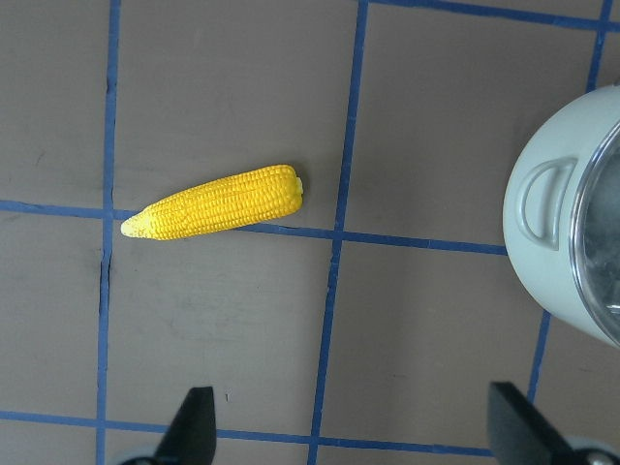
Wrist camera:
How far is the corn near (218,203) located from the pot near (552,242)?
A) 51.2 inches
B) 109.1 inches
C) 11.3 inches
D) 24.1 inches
C)
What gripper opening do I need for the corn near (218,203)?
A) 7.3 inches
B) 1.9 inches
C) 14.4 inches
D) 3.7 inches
B)
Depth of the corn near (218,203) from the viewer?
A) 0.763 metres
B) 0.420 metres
B)
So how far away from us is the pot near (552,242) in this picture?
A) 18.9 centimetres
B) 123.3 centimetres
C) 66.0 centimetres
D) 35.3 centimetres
D)
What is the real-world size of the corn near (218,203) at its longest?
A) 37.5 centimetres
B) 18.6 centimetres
B)
